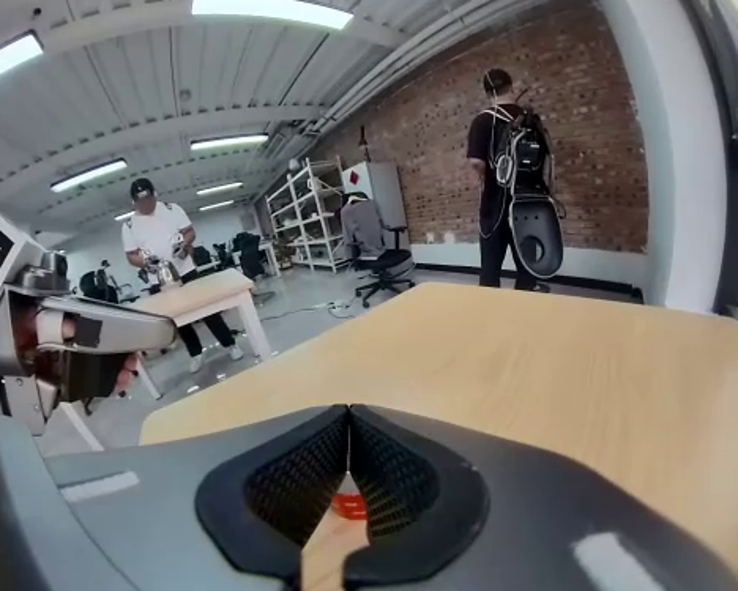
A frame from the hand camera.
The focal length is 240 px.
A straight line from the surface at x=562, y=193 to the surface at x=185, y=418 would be 2.63 m long.
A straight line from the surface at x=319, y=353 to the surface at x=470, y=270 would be 2.75 m long.
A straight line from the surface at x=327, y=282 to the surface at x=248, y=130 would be 3.15 m long.
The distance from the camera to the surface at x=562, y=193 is 1.70 m.
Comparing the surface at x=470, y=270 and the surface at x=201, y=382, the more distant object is the surface at x=470, y=270.
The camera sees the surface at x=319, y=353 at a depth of 0.35 m.
